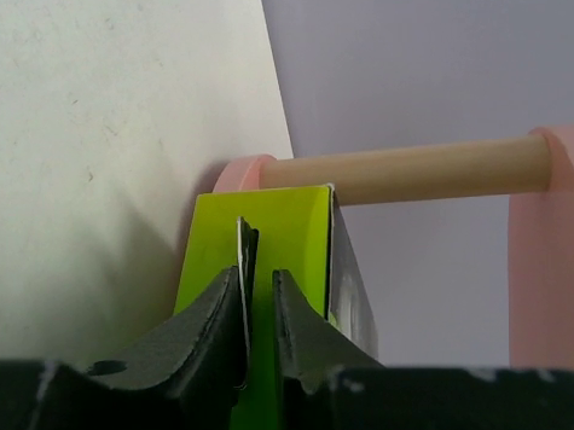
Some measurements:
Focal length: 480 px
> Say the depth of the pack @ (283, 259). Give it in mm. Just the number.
170
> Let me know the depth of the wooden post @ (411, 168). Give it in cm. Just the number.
25
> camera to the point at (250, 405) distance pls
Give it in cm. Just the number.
14
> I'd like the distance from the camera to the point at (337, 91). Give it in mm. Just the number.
455
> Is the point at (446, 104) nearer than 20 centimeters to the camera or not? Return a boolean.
false
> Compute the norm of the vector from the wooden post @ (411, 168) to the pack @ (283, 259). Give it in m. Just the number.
0.11
